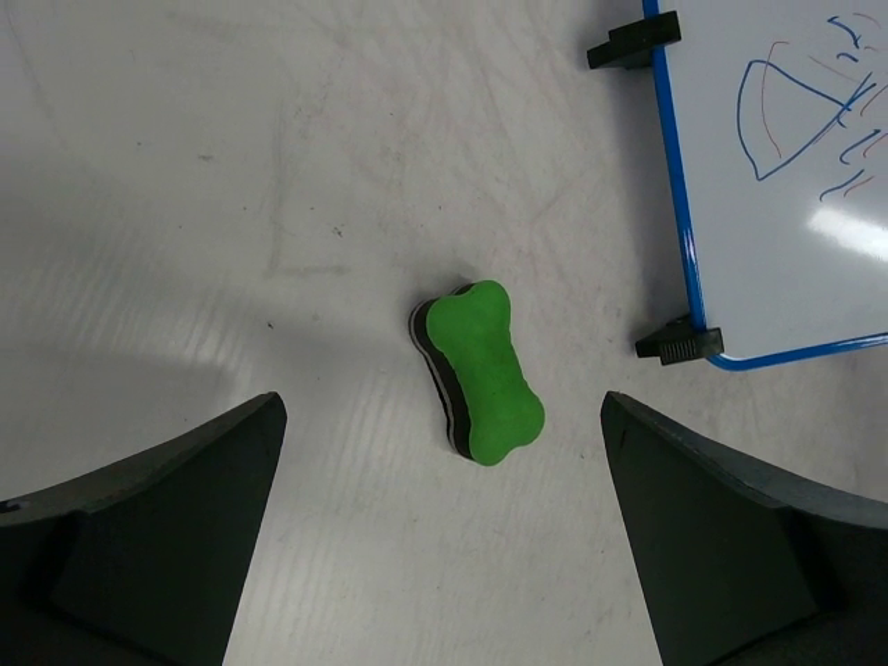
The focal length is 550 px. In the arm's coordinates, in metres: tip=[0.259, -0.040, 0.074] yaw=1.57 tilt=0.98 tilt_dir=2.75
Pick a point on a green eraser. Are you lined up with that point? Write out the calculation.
Green eraser: at (461, 332)
Where the gripper would land if it went straight down: (355, 385)
Offset right in the picture: about 0.036 m
Offset up in the picture: about 0.020 m
Picture right, in the arm's axes = (cos(yaw), sin(yaw)) = (cos(1.57), sin(1.57)) = (0.001, 1.000)
Picture up, in the arm's axes = (-sin(yaw), cos(yaw)) = (-1.000, 0.001)
Move = offset right * picture right + offset up * picture up = 0.036 * (0.001, 1.000) + 0.020 * (-1.000, 0.001) = (-0.020, 0.036) m
Target = tip + move = (0.259, -0.040) + (-0.020, 0.036) = (0.239, -0.004) m
Length of the move = sqrt((-0.020)^2 + 0.036^2) = 0.041 m
Lined up (within 0.02 m)? 0.041 >= 0.02, so no
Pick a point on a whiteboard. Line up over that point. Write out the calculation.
Whiteboard: at (772, 89)
Where the gripper would land if it went straight down: (355, 385)
Offset right in the picture: about 0.182 m
Offset up in the picture: about 0.132 m
Picture right, in the arm's axes = (cos(yaw), sin(yaw)) = (cos(1.57), sin(1.57)) = (0.001, 1.000)
Picture up, in the arm's axes = (-sin(yaw), cos(yaw)) = (-1.000, 0.001)
Move = offset right * picture right + offset up * picture up = 0.182 * (0.001, 1.000) + 0.132 * (-1.000, 0.001) = (-0.132, 0.182) m
Target = tip + move = (0.259, -0.040) + (-0.132, 0.182) = (0.127, 0.142) m
Length of the move = sqrt((-0.132)^2 + 0.182^2) = 0.225 m
Already lined up (within 0.02 m)? 0.225 >= 0.02, so no
